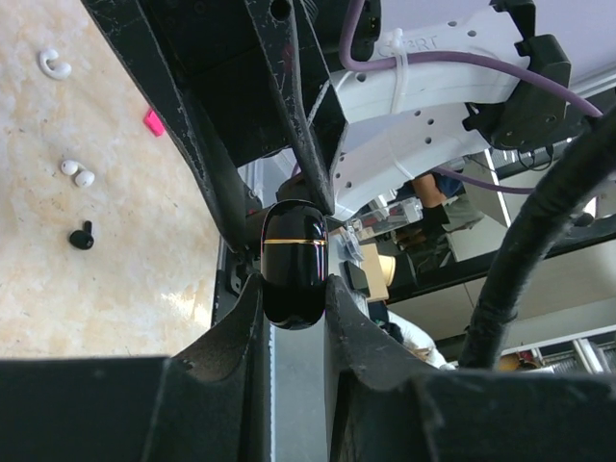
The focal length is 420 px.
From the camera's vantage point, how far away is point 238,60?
18.8 cm

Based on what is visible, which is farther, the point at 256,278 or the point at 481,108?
the point at 481,108

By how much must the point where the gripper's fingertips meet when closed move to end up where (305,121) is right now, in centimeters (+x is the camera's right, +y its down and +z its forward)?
(0.3, -6.0, 0.6)

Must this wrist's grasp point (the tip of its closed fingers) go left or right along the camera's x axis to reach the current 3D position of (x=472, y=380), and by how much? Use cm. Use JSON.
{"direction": "right", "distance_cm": 1.8}

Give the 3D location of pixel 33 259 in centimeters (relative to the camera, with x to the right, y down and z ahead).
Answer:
(-20.4, 2.1, 30.2)

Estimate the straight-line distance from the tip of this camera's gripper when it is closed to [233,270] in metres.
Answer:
0.41

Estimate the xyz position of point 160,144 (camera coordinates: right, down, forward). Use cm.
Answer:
(-18.0, -10.4, 49.9)

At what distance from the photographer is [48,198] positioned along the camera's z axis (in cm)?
33.1

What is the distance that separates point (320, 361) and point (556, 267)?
4.39 meters

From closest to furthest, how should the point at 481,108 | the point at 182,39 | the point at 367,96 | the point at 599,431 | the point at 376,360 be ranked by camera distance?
the point at 599,431 → the point at 376,360 → the point at 182,39 → the point at 367,96 → the point at 481,108

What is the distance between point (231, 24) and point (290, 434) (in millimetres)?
502

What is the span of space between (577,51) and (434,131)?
0.52 meters

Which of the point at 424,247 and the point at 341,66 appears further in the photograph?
the point at 424,247

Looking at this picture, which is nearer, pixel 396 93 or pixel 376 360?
pixel 376 360

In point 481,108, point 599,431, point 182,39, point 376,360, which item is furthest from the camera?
point 481,108

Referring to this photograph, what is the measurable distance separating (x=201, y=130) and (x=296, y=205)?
6.0 centimetres

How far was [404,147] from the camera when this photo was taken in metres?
0.45

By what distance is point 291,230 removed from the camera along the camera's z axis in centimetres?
13.0

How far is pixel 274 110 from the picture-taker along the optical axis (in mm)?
206

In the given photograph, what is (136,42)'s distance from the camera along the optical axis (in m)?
0.16

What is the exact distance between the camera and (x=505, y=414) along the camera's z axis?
0.03 meters

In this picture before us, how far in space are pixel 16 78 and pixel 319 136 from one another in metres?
0.30

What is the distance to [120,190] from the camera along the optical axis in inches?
16.16

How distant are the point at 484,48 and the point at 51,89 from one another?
1.234 ft

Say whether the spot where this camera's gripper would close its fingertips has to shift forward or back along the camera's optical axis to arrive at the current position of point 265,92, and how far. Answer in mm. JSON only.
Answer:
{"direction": "forward", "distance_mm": 50}

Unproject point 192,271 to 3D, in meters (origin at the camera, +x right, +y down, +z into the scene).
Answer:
(-0.132, 0.047, 0.475)

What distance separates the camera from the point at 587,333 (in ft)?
11.65
